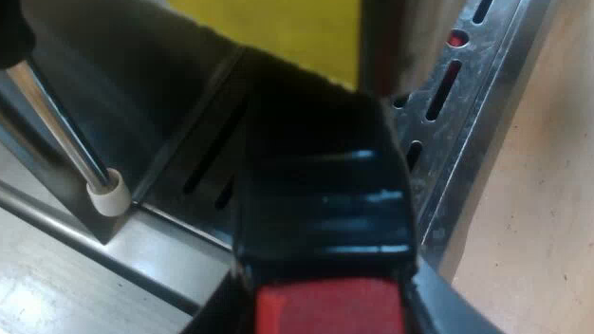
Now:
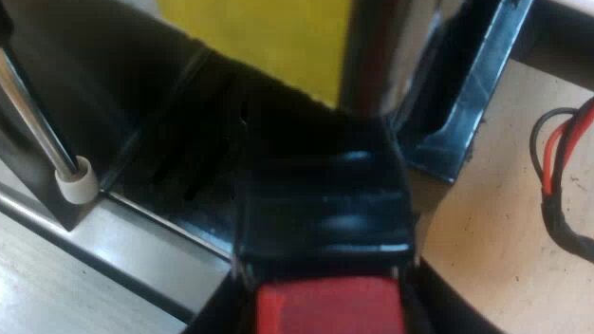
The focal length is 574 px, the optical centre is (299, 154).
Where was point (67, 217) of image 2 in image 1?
[102, 231]
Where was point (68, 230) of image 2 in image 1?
[103, 243]
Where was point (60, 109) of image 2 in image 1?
[88, 122]
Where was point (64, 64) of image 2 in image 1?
[90, 76]
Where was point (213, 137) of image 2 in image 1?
[242, 143]
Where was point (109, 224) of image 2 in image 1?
[143, 236]
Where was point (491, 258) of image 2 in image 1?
[536, 257]
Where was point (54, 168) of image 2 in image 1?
[85, 181]
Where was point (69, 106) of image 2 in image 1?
[98, 119]
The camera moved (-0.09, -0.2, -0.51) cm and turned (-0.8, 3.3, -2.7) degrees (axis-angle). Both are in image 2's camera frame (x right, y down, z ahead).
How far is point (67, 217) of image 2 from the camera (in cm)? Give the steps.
In image 1: (102, 231)
Lens distortion: small
With the camera's turn undone = (102, 231) rotated by (0.8, -3.3, 2.7) degrees = (61, 214)
Parallax in x = 61 - 67 = -6 px, too small to triangulate
Depth by eye ≈ 23.4 cm
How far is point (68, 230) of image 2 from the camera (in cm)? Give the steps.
In image 1: (103, 243)
Lens distortion: small
With the camera's turn undone = (103, 243) rotated by (0.8, -3.3, 2.7) degrees = (62, 226)
Parallax in x = 62 - 68 = -6 px, too small to triangulate
Depth by eye ≈ 23.9 cm
